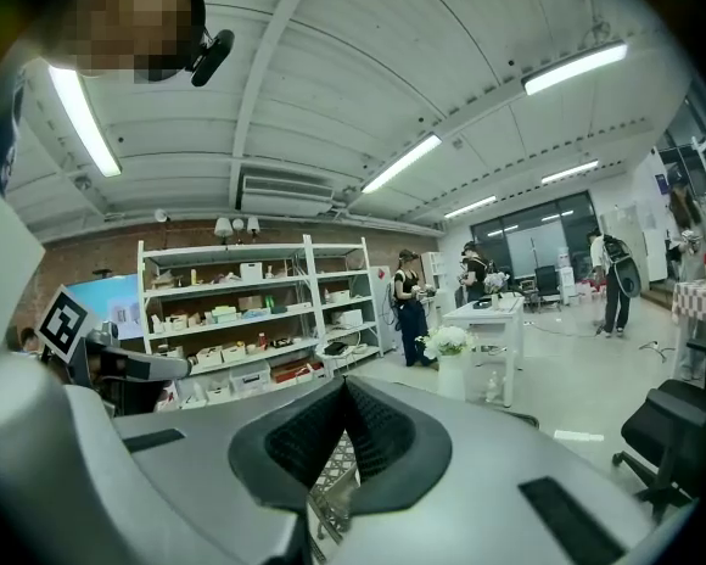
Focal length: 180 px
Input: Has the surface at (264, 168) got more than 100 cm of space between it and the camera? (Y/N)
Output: Y
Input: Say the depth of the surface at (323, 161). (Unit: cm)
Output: 221.7
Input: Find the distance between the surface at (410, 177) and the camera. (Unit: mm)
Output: 2867
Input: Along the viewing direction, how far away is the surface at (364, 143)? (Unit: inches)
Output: 78.2
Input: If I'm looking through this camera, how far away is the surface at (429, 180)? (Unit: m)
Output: 3.021
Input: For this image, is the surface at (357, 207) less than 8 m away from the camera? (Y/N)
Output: Y
